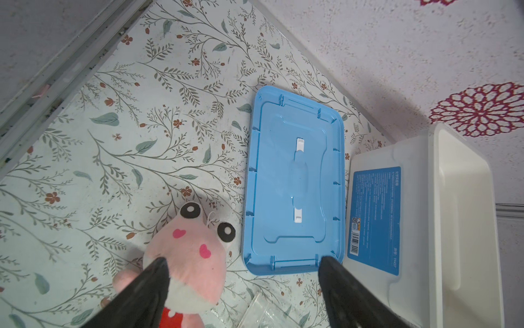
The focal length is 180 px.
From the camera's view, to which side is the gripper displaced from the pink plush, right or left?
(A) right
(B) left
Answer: (A) right
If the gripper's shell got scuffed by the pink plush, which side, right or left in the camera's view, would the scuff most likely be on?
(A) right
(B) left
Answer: (B) left
